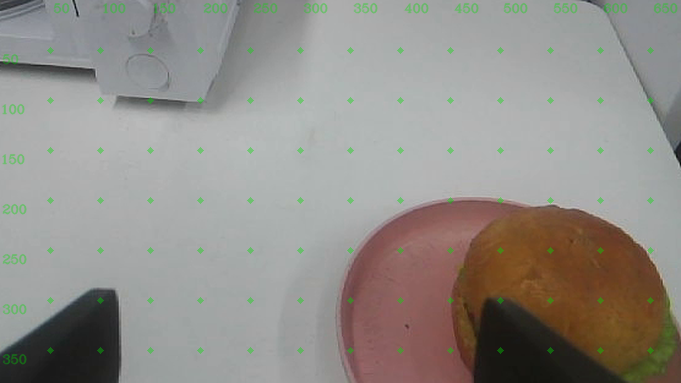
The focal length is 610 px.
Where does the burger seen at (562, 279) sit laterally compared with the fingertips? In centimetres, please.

right by 12.9

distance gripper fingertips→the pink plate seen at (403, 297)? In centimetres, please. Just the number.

29.6

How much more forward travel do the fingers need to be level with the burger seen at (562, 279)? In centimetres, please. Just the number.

15.9

